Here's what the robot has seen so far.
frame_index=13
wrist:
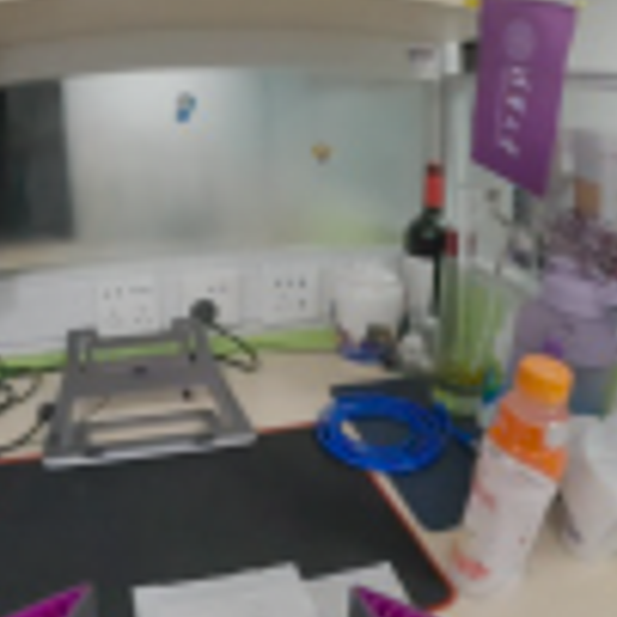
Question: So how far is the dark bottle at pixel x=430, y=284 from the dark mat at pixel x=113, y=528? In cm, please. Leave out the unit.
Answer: 54.5

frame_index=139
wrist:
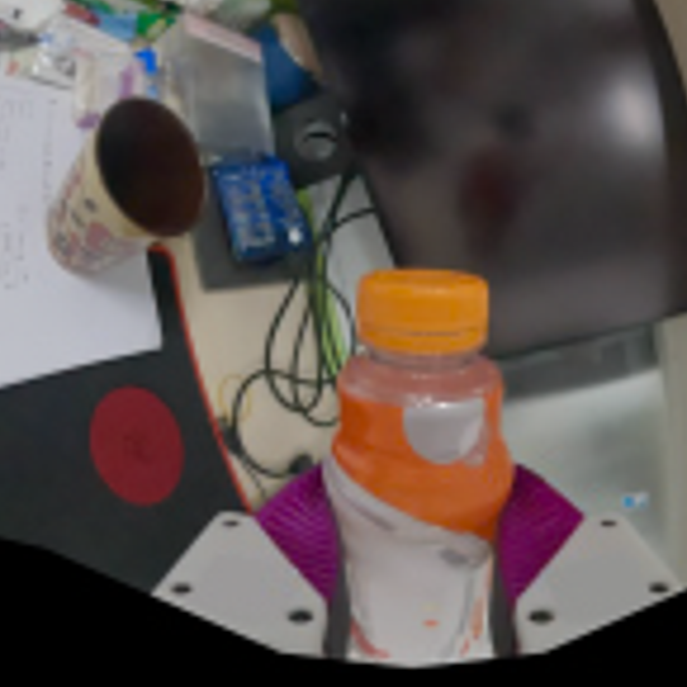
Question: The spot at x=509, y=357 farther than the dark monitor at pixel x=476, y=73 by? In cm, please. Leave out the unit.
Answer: 11.7

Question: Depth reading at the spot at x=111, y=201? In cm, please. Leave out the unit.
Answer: 16.8

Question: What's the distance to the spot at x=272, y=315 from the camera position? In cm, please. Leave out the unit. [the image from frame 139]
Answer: 46.4

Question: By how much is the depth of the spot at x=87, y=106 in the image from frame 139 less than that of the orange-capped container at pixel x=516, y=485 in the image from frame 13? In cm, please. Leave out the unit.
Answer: 10.0

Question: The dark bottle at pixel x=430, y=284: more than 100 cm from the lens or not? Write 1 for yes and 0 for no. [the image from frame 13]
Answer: 0

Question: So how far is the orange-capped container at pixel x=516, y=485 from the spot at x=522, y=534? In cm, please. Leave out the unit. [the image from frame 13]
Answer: 4.9

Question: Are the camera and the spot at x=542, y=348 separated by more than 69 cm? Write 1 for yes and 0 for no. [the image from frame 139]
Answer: 0

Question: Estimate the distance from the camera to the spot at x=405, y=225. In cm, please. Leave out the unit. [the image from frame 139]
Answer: 37.8

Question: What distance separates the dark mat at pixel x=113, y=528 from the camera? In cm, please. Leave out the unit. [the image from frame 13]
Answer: 42.1

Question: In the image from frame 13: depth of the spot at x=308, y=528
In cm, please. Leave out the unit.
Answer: 44.5

